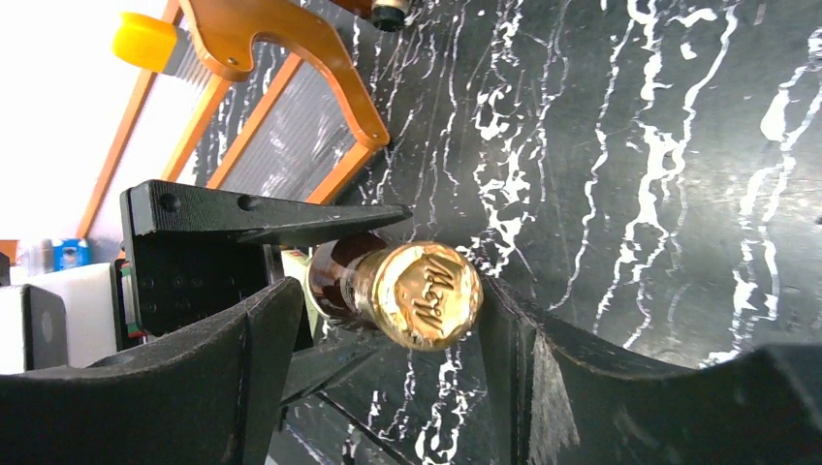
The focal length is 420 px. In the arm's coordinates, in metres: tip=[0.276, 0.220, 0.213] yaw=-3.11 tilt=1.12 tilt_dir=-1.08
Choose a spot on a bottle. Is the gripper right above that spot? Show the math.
Bottle: at (400, 290)
Where the gripper would land: (587, 274)
Gap right in the image ≈ 0.029 m (measured in the arm's xy plane; from this camera angle, the point appears left of the landing spot)
Gap up in the image ≈ 0.001 m
Image right, in the arm's axes = (cos(yaw), sin(yaw)) = (cos(-3.11), sin(-3.11)) = (-1.000, -0.032)
Image up, in the arm's axes = (-sin(yaw), cos(yaw)) = (0.032, -1.000)
Move = gap right · image right + gap up · image up = 0.029 · (-1.000, -0.032) + 0.001 · (0.032, -1.000) = (-0.029, -0.002) m
Goal = tip + move = (0.276, 0.220) + (-0.029, -0.002) = (0.247, 0.218) m
Length of the move = √((-0.029)² + (-0.002)²) = 0.029 m
Lined up (within 0.02 m)? 0.029 ≥ 0.02, so no
